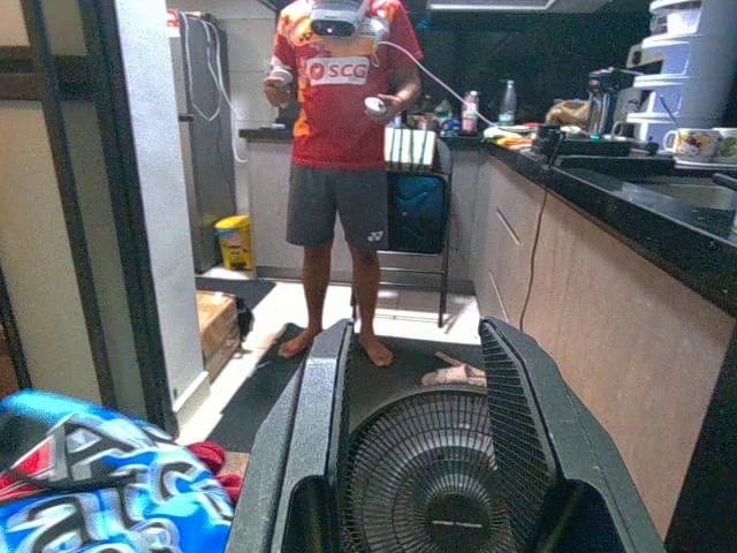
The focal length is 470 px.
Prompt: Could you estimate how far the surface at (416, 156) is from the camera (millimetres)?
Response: roughly 2004 millimeters

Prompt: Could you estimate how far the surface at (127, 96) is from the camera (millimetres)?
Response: roughly 1051 millimeters

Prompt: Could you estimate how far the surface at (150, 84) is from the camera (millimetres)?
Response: roughly 1135 millimeters

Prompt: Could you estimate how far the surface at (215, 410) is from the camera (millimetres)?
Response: roughly 1469 millimeters

